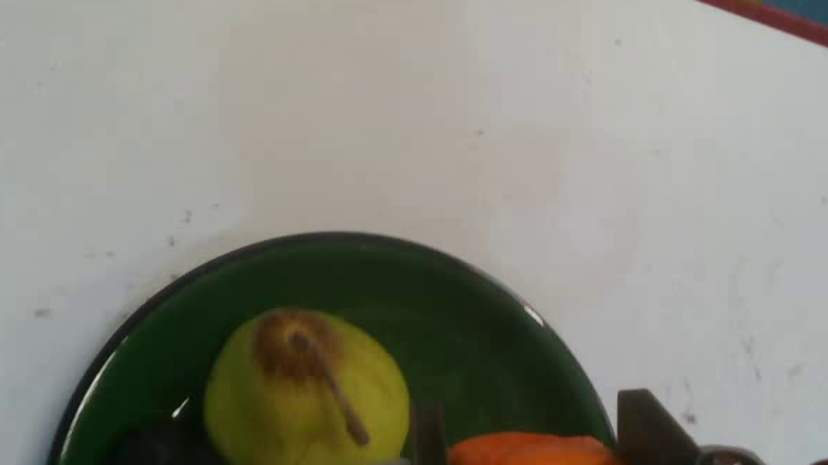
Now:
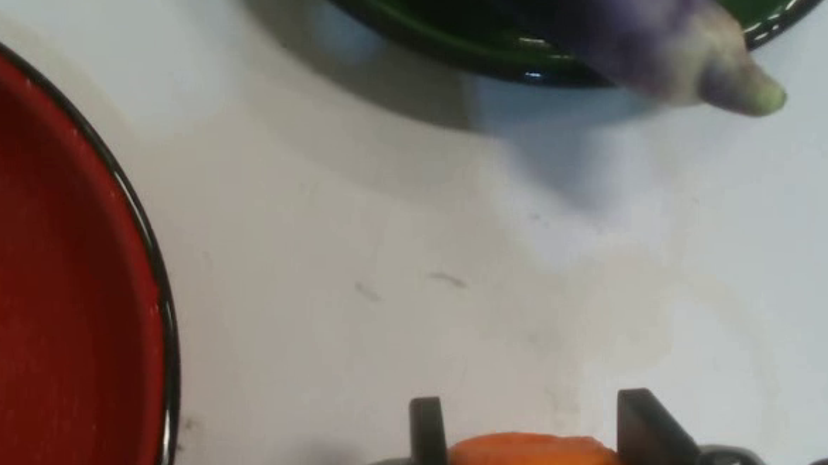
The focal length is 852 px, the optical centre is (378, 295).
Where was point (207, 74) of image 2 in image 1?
out of view
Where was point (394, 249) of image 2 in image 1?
out of view
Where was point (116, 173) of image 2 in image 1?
out of view
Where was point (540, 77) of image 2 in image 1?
out of view
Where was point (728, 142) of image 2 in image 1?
out of view
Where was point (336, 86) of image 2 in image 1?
out of view
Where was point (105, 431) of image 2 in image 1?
out of view
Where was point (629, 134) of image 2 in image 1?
out of view
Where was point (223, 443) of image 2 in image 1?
out of view
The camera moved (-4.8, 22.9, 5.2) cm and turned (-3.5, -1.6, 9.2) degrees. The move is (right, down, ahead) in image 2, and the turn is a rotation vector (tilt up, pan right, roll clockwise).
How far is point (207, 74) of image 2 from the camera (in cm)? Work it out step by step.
In image 1: out of view, so can't triangulate
Depth ≈ 27.3 cm
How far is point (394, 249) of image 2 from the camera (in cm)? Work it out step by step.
In image 1: out of view, so can't triangulate
Depth ≈ 26.1 cm
